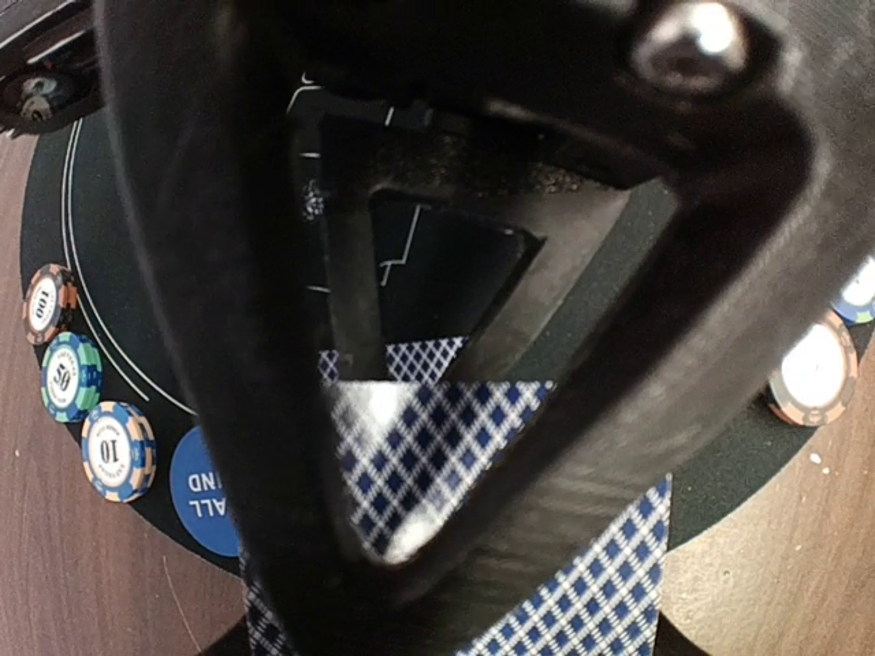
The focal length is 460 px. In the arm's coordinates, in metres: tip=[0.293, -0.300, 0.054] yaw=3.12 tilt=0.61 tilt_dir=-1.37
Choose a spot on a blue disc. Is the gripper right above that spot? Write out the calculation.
Blue disc: pixel (196, 484)
Going straight down, the gripper lands at: (475, 534)
Error right in the image ≈ -0.099 m
Error up in the image ≈ 0.010 m
Image right, in the arm's axes = (cos(yaw), sin(yaw)) = (cos(3.12), sin(3.12)) = (-1.000, 0.022)
Image up, in the arm's axes = (-sin(yaw), cos(yaw)) = (-0.022, -1.000)
Move = error right × image right + error up × image up = -0.099 × (-1.000, 0.022) + 0.010 × (-0.022, -1.000) = (0.099, -0.012) m
Target = tip + move = (0.293, -0.300) + (0.099, -0.012) = (0.392, -0.312) m
Length of the move = √(0.099² + (-0.012)²) = 0.100 m
Lined up (within 0.02 m)? 0.100 ≥ 0.02, so no
